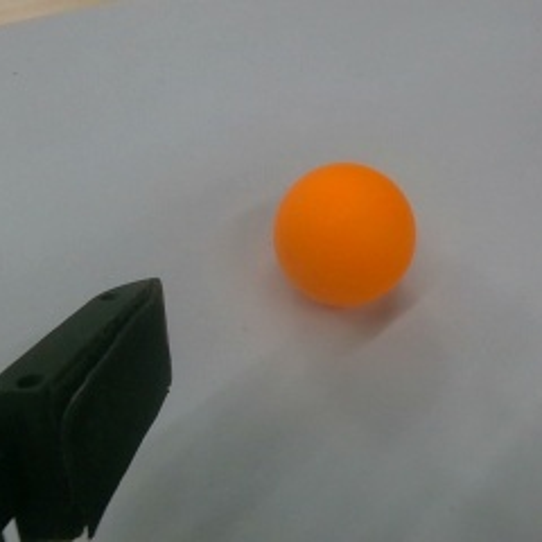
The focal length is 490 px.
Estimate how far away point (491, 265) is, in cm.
16.4
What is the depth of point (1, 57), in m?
0.197
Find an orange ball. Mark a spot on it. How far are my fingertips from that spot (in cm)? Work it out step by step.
Where the fingertips would meet: at (367, 303), depth ≈ 11.4 cm
Orange ball: at (344, 220), depth ≈ 12.3 cm
Forward = object depth − fingertip depth = 12.3 − 11.4 = 0.9 cm
Right of the fingertips ≈ -0.5 cm
Down from the fingertips ≈ -2.0 cm
Distance = √(forward² + right² + down²) = √(0.9² + (-0.5)² + (-2.0)²) = 2.2 cm
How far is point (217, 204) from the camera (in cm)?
16.6
